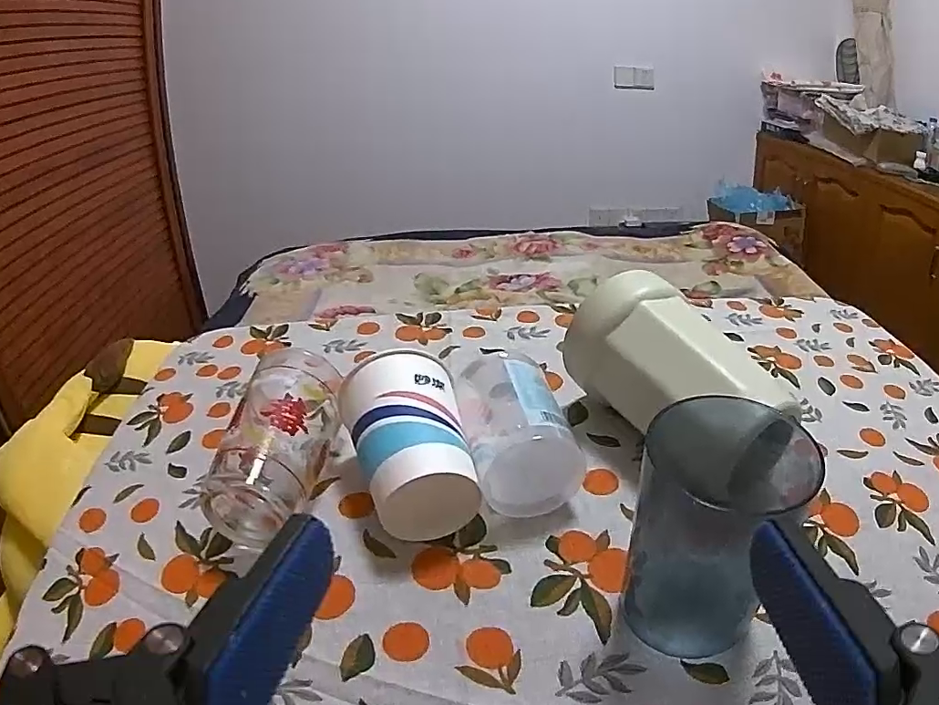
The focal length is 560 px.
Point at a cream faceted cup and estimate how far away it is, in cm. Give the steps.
Pixel: (667, 355)
Edges: (632, 424), (714, 326)
Span in pixels = √((714 - 632)² + (424 - 326)²) = 128 px
True span ≈ 7.4 cm
Distance = focal length × true span / span in pixels = 560 × 7.4 / 128 = 32.4 cm
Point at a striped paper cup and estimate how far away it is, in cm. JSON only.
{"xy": [412, 446], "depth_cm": 25.7}
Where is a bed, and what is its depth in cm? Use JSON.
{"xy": [512, 273], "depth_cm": 128.7}
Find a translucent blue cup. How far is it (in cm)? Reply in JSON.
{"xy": [708, 537], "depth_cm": 17.2}
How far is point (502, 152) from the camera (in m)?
2.131
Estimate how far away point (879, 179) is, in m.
1.519
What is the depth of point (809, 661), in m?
0.077
